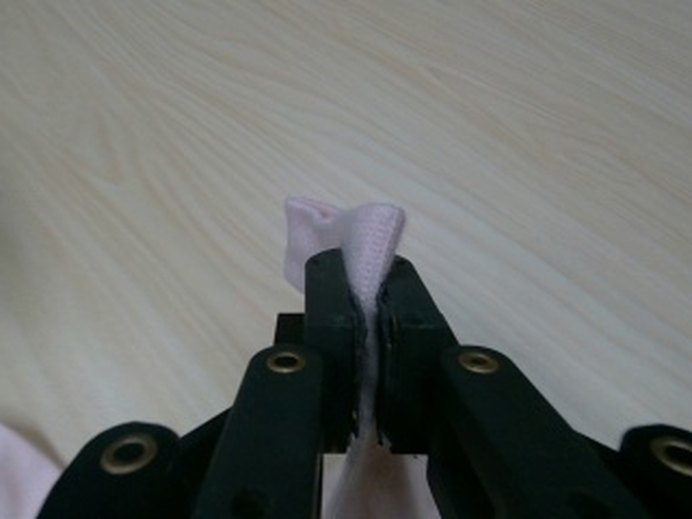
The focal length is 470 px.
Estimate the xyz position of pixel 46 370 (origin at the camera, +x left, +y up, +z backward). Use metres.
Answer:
(0.152, -0.057, -0.228)

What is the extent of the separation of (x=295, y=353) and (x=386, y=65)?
0.262m

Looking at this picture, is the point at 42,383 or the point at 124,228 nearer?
the point at 42,383

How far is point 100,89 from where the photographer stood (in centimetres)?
31.3

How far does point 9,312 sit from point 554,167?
0.303 meters

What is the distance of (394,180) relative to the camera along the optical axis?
257 mm

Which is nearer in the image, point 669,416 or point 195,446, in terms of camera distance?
point 195,446

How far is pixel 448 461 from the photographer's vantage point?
72 mm

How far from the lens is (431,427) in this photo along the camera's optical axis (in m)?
0.079

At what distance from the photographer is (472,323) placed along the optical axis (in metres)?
0.220

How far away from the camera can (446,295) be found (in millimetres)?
227

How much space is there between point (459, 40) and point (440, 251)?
149mm

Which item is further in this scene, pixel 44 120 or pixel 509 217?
pixel 44 120

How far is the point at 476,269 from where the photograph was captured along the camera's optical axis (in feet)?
0.759

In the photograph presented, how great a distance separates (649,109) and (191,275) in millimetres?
261

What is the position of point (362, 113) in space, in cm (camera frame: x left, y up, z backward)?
(-0.9, 8.7, -28.0)

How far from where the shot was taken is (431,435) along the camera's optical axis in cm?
7.9
